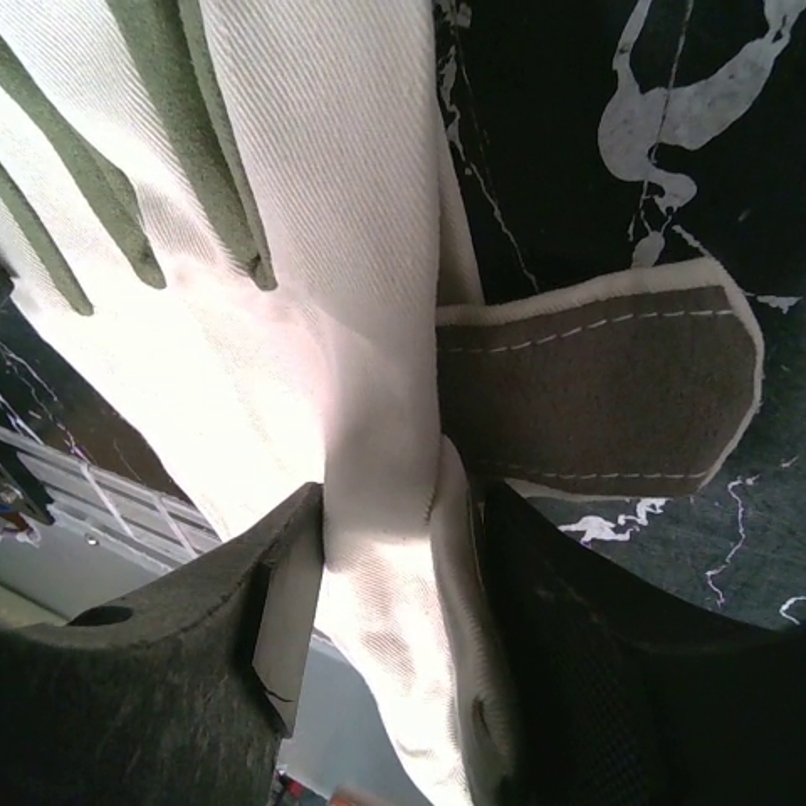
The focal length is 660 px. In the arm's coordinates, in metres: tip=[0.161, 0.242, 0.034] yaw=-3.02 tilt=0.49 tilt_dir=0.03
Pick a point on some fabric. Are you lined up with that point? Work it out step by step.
Fabric: pixel (261, 393)
Spot straight below the gripper: (406, 496)
Error right in the image ≈ -0.037 m
Error up in the image ≈ 0.016 m
Image right, in the arm's axes = (cos(yaw), sin(yaw)) = (cos(-3.02), sin(-3.02)) = (-0.993, -0.121)
Image up, in the arm's axes = (-sin(yaw), cos(yaw)) = (0.121, -0.993)
Move = error right × image right + error up × image up = -0.037 × (-0.993, -0.121) + 0.016 × (0.121, -0.993) = (0.039, -0.011) m
Goal = tip + move = (0.161, 0.242) + (0.039, -0.011) = (0.200, 0.231) m
Length of the move = √(0.039² + (-0.011)²) = 0.041 m
Lined up (within 0.02 m)? 0.041 ≥ 0.02, so no
